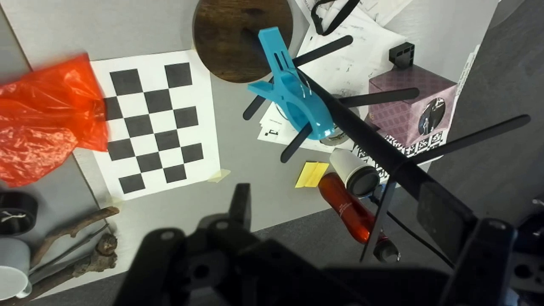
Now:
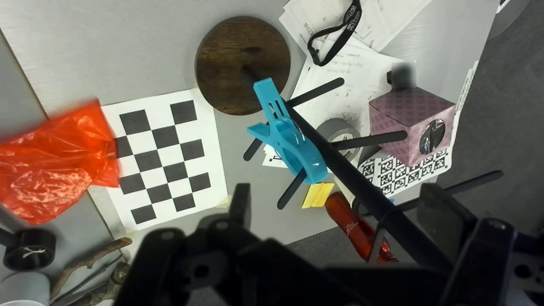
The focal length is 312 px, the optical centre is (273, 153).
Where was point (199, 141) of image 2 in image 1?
[193, 108]
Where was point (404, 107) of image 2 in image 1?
[406, 85]
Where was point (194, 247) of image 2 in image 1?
on the gripper
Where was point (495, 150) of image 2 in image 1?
[483, 146]
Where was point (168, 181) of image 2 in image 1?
[159, 149]
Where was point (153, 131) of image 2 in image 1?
[145, 93]
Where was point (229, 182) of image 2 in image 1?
[223, 156]
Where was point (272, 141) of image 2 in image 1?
[276, 96]
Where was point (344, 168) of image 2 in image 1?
[354, 125]
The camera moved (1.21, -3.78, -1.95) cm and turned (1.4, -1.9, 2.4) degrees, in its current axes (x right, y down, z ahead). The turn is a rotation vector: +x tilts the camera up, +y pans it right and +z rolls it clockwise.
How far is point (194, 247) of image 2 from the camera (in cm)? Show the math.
Same point in image 1: it moves with the camera, so can't triangulate
Depth ~ 11.1 cm
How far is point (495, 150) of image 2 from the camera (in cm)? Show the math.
Same point in image 1: (483, 146)
Lens distortion: small
Corrected for the turn = (483, 146) rotated by (-1.4, 1.9, -2.4) degrees = (498, 144)
Parallax in y = 144 - 150 = -6 px, too small to triangulate
Depth ~ 249.5 cm
